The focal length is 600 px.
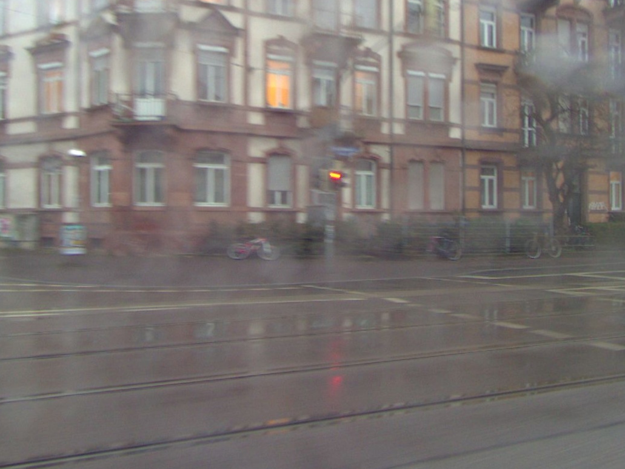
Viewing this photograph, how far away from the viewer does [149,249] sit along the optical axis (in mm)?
21109

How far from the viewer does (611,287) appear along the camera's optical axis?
13.7m

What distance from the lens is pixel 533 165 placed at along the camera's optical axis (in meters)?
30.7

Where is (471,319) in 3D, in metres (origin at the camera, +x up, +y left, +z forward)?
(-1.21, -2.33, 9.35)

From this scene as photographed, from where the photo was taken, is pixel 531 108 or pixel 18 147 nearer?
pixel 18 147

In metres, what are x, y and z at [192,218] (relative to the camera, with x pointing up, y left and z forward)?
(0.57, 4.42, 21.54)

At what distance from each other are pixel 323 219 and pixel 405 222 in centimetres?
303

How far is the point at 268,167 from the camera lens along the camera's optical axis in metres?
23.5

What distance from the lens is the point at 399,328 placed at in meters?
8.52

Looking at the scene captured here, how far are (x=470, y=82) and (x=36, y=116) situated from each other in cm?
1938

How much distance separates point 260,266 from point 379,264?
12.2 feet

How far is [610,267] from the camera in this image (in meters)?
25.4

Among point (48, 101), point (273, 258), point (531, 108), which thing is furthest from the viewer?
point (531, 108)

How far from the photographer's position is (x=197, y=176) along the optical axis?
22.2 m

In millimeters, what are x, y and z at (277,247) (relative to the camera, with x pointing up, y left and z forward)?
(-424, 1273, 20884)

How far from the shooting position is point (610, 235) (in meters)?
25.4

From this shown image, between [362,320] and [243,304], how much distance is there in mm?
16208

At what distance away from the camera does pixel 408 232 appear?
2158cm

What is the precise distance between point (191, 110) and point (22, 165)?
8418mm

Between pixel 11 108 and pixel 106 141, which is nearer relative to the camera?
pixel 106 141

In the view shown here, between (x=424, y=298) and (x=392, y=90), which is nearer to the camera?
(x=424, y=298)

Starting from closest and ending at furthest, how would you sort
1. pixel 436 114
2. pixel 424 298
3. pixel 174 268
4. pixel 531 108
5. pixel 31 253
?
1. pixel 424 298
2. pixel 174 268
3. pixel 31 253
4. pixel 531 108
5. pixel 436 114

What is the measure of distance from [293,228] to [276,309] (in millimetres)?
11104
